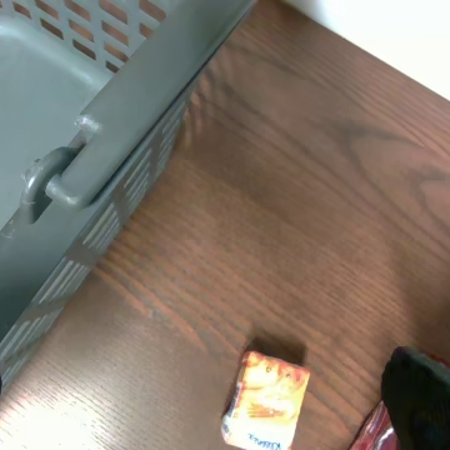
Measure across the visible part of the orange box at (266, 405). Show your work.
Actual size ≈ 5.6 cm
Edge pixels: (232, 395), (299, 416)
Size in the image = √((299 - 232)² + (416 - 395)²) = 70 px
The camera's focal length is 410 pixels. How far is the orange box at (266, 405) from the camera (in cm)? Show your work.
Depth = focal length · actual size / size in the image = 410 · 5.6 / 70 = 32.8 cm
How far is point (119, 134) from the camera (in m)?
0.165
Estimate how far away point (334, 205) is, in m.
0.395
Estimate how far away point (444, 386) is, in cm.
7.5
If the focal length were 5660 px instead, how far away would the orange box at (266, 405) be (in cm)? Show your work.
Depth = focal length · actual size / size in the image = 5660 · 5.6 / 70 = 452.8 cm
